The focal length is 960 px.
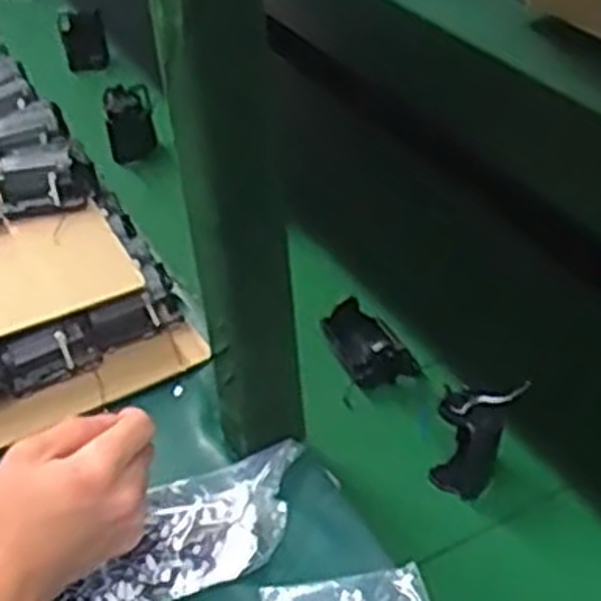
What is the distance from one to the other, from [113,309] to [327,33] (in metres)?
0.61

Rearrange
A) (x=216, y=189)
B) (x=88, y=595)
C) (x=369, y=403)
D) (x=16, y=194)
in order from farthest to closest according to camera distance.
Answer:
(x=16, y=194), (x=369, y=403), (x=88, y=595), (x=216, y=189)

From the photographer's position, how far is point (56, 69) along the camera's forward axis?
112.7cm

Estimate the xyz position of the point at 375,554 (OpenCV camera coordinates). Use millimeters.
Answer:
(46, 158, 584)

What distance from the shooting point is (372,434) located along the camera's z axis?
66.8cm

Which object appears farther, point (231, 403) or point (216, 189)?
point (231, 403)

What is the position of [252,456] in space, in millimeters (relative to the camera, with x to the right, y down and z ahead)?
(-31, 99, 602)

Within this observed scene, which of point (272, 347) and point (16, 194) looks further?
point (16, 194)

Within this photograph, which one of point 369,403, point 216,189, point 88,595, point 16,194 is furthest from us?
point 16,194

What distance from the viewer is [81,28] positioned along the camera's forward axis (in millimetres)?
1150

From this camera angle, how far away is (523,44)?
1263mm

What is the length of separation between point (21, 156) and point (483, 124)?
629mm

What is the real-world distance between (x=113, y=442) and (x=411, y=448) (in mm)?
232

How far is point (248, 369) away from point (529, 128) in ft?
2.21

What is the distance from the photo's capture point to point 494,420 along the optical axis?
0.59 m

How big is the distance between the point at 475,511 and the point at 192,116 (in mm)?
311

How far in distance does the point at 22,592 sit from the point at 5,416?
22.2cm

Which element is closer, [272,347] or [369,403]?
[272,347]

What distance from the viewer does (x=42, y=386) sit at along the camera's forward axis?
2.333 feet

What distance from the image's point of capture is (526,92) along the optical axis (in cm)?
118.2

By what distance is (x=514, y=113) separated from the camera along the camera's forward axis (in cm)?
117.7

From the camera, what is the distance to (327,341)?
2.348ft

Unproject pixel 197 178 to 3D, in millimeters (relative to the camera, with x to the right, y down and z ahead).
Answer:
(-53, -62, 503)
